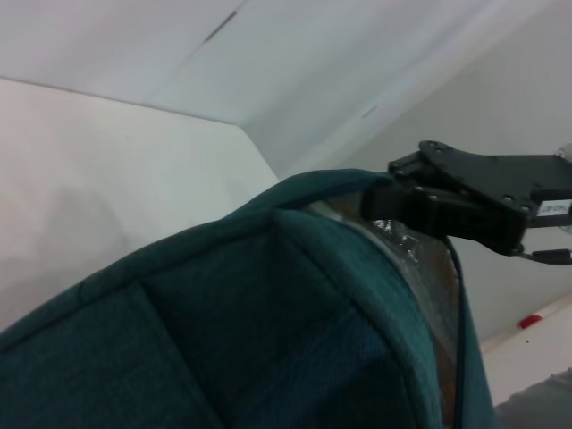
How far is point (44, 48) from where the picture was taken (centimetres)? The depth is 42.6 centimetres.
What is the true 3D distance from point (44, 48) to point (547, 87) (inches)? About 49.9 inches apart.
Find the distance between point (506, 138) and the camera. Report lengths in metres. Point (506, 138) sits about 1.391 metres away.
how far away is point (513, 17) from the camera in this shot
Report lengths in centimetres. 118.9 centimetres from the camera.
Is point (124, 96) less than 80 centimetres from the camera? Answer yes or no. yes
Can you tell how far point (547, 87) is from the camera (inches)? Estimated at 53.3 inches.
